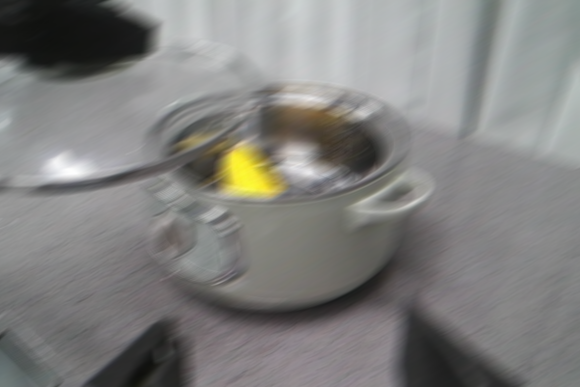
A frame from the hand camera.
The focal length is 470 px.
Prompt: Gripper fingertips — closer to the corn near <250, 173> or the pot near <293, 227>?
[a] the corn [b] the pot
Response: [b] the pot

